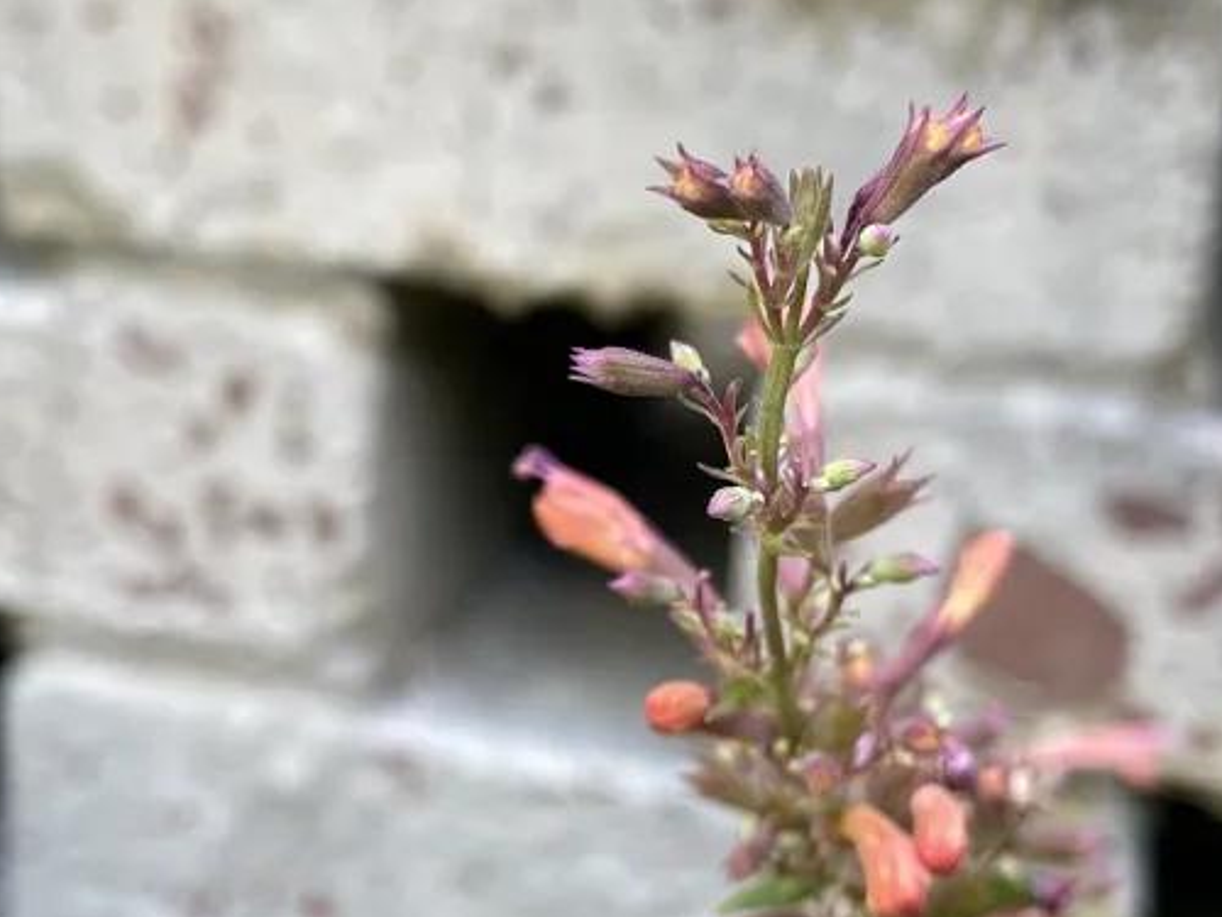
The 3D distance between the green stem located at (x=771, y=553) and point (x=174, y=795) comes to 22.1 centimeters.
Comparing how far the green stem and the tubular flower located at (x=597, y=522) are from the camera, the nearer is the green stem.
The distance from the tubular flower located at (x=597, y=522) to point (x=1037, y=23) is 12.4 centimeters.
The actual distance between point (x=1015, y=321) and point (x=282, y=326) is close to 11.0 centimeters.
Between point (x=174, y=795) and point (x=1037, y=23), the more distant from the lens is point (x=174, y=795).
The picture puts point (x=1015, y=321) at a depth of 40.7 centimeters.
